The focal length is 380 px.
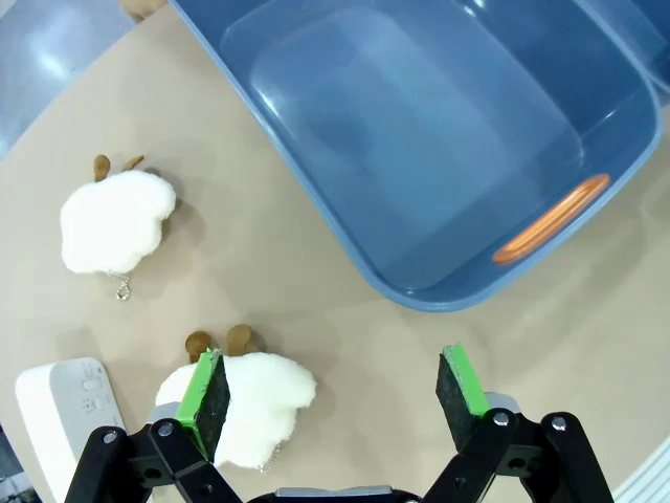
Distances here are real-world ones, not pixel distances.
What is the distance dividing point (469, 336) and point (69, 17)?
7.717 ft

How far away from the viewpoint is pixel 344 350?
242mm

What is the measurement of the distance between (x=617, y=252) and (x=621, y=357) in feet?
0.26

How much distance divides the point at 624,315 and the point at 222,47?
375 millimetres

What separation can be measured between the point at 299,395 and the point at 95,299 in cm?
18.6

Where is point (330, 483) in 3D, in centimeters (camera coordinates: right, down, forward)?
(-0.3, 15.8, 23.2)

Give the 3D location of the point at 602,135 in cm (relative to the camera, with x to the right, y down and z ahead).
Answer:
(18.3, -8.3, 20.4)

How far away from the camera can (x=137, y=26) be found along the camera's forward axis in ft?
0.96

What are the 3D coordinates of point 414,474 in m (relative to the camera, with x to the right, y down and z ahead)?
(0.055, 0.149, 0.228)

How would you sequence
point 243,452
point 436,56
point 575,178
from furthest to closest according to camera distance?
point 436,56 > point 575,178 > point 243,452

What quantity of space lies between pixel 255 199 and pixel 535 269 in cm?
19.9

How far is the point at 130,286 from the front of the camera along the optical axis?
0.26 meters

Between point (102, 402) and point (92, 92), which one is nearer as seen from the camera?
point (102, 402)

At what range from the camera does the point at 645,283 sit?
0.22m

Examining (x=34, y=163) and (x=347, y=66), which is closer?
(x=347, y=66)

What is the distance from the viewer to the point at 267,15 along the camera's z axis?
0.27 m

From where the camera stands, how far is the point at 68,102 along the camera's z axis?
29.0 centimetres

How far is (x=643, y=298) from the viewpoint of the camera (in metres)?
0.22

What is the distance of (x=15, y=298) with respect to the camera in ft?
0.90

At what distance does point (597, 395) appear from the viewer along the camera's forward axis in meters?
0.22

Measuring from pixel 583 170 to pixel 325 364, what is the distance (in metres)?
0.23

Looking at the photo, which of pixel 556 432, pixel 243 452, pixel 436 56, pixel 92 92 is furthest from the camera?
pixel 92 92

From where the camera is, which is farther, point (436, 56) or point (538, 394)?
point (436, 56)
